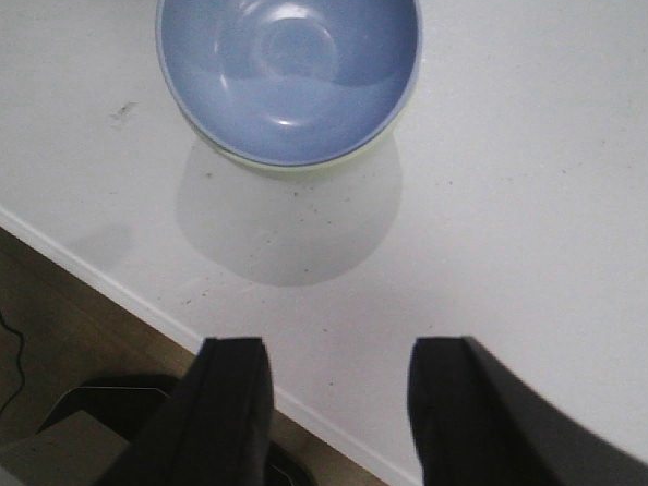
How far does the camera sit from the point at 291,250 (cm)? 31.9
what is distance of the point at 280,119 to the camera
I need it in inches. 13.0
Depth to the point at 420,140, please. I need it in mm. 336
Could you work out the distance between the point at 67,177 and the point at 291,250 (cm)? 15.0
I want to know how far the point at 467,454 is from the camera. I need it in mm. 82
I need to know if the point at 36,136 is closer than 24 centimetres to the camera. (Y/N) N
